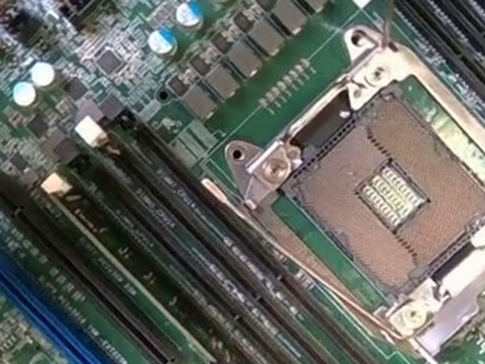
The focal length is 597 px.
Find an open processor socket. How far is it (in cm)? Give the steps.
Location: (399, 192)
Opposite edges: (309, 109), (482, 292)
Apparent size = √((482 − 309)² + (292 − 109)²) = 252 px
Real size ≈ 8.4 cm
Distance from the camera = focal length × real size / apparent size = 597 × 8.4 / 252 = 19.9 cm
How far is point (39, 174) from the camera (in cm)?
21.1
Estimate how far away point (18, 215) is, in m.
0.20
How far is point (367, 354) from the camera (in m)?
0.21
